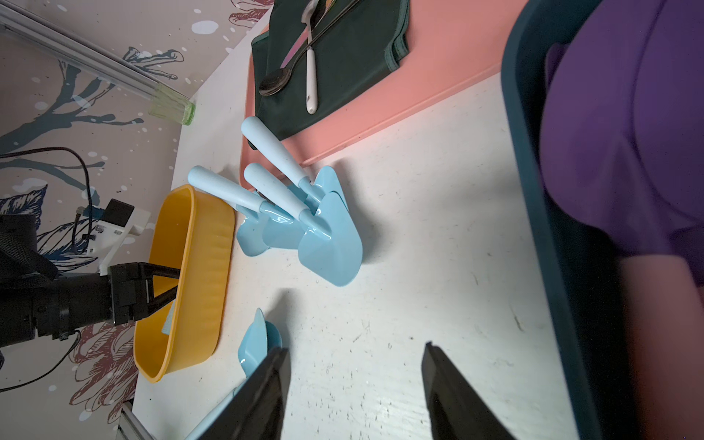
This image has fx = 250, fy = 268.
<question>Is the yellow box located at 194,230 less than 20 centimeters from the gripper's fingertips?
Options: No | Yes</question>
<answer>No</answer>
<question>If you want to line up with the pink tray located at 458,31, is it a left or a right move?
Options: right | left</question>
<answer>right</answer>
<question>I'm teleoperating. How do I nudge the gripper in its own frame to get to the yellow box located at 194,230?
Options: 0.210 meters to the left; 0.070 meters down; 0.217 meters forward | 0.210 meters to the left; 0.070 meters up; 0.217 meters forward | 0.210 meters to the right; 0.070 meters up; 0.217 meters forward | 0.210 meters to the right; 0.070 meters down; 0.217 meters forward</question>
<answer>0.210 meters to the left; 0.070 meters down; 0.217 meters forward</answer>
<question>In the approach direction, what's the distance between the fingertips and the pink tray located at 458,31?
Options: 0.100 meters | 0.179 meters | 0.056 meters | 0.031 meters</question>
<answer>0.179 meters</answer>
